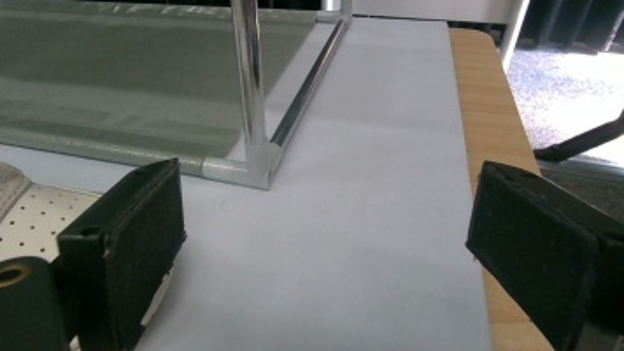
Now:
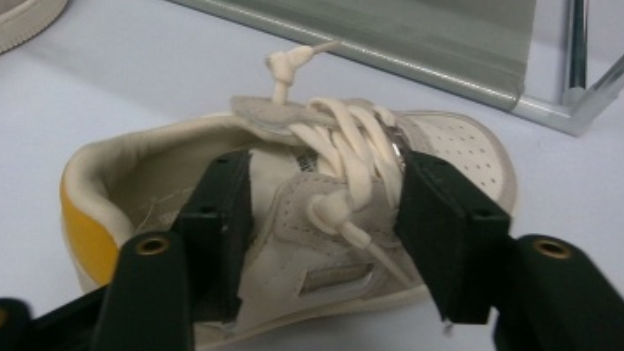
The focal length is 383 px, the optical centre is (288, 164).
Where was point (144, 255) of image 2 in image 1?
on the gripper
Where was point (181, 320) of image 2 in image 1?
on the gripper
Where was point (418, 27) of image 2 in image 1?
[148, 116]
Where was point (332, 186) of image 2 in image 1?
out of view
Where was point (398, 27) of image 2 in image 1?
[129, 118]
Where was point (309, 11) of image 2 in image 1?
[45, 118]
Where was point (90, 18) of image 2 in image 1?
out of view
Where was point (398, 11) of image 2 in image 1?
[137, 105]
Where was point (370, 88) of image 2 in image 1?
[68, 178]
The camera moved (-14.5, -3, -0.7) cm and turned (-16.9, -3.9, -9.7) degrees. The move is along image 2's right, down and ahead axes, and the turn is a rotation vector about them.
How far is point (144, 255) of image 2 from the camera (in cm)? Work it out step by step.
In image 1: it moves with the camera, so can't triangulate
Estimated depth ≈ 6.4 cm
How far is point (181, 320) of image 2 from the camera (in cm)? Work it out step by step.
In image 1: it moves with the camera, so can't triangulate
Estimated depth ≈ 5.1 cm
